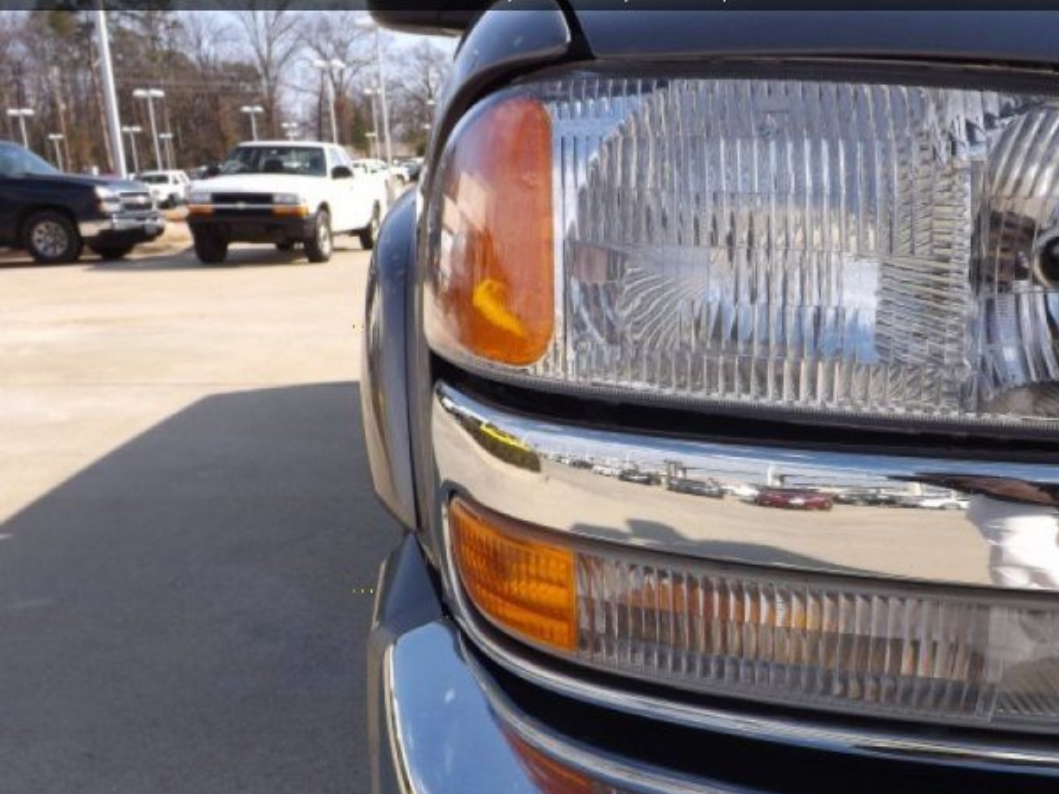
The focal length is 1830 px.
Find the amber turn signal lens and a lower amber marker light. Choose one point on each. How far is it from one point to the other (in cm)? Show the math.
Amber turn signal lens: pixel (498, 235), depth ≈ 92.4 cm
Lower amber marker light: pixel (881, 639), depth ≈ 90.6 cm
Difference across the image ≈ 27.9 cm
Depth difference = 92.4 - 90.6 = 1.8 cm
Total distance = √(difference across the image² + depth difference²) = √(27.9² + 1.8²) = 28.0 cm
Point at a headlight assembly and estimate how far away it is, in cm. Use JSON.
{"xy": [893, 253], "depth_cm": 86.9}
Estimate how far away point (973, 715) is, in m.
0.91
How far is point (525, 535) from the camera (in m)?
0.95
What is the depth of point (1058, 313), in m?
0.86
